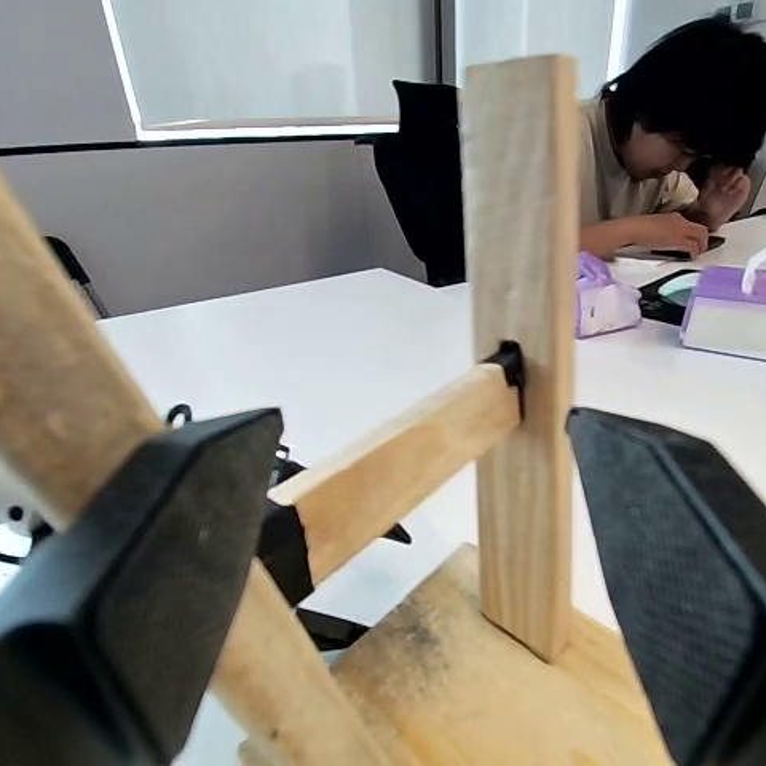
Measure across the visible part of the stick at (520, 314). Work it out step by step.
Real size ~ 20.7 cm
Edges: (520, 59), (520, 640)
Size in pixels = 640 - 59 = 581 px
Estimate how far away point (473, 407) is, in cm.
15.5
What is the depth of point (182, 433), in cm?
7.8
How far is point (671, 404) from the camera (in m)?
0.421
